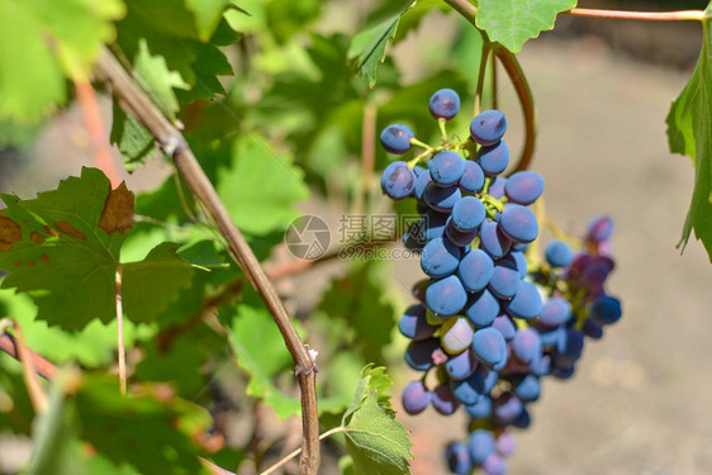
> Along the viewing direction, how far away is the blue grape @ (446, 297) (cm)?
44.5
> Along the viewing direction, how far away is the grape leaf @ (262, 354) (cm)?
59.0
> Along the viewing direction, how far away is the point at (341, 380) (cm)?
69.0
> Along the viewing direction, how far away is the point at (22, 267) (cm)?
45.5
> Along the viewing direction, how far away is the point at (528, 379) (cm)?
51.9
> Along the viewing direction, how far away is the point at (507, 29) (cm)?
41.7
